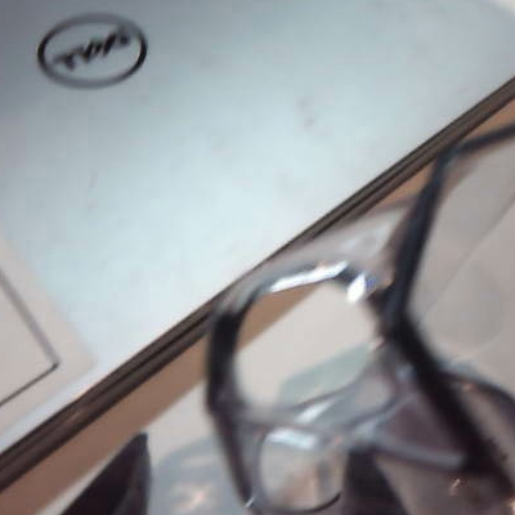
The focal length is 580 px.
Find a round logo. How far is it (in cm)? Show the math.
Position in the image: (92, 50)
Endpoints: (37, 50), (146, 50)
Size in pixels = 146 - 37 = 109 px
Actual size ≈ 4.0 cm
Distance from the camera = focal length × actual size / size in pixels = 580 × 4.0 / 109 = 21.3 cm
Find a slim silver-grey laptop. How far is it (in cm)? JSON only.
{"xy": [162, 93], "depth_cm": 21.7}
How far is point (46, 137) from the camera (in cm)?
20.0
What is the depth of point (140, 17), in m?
0.24
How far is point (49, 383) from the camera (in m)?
0.15
